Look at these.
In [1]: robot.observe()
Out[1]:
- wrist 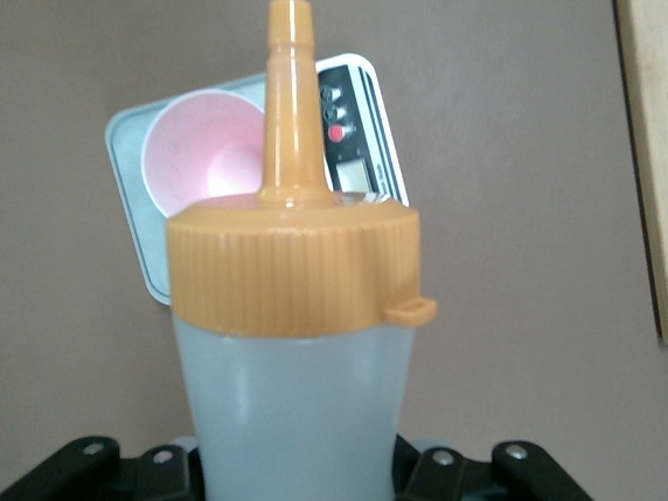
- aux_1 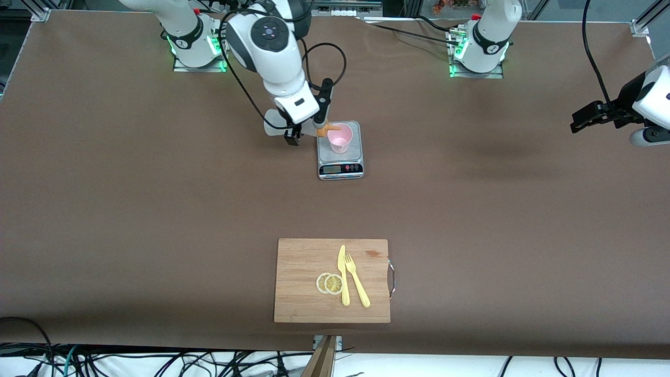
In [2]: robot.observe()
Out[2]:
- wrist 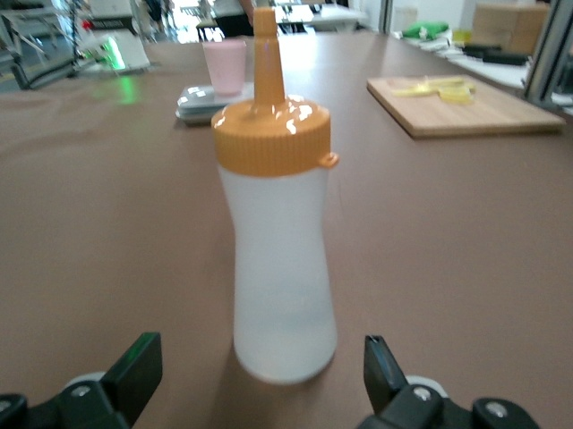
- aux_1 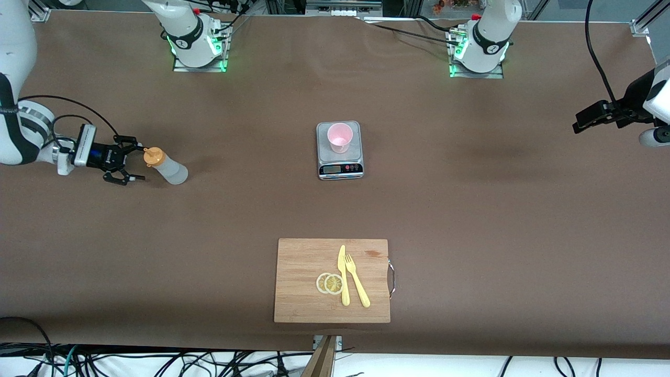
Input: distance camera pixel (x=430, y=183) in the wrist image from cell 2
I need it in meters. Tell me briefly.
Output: Estimated at 0.418 metres.
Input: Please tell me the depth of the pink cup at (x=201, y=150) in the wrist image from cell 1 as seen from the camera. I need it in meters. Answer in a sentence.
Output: It's roughly 0.292 metres from the lens.
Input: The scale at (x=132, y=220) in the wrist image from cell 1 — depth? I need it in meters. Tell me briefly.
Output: Estimated at 0.328 metres.
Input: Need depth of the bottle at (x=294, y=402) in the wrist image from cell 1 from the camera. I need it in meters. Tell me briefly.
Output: Estimated at 0.082 metres.
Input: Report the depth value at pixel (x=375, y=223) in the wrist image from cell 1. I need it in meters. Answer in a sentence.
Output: I'd say 0.081 metres.
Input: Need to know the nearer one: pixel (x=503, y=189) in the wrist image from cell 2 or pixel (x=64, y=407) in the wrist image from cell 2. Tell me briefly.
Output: Pixel (x=64, y=407) in the wrist image from cell 2, I think.
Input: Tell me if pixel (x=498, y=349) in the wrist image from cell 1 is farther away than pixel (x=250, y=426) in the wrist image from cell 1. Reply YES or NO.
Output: YES.
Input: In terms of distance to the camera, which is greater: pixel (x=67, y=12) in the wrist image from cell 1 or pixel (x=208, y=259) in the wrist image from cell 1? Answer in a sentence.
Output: Pixel (x=67, y=12) in the wrist image from cell 1 is farther.
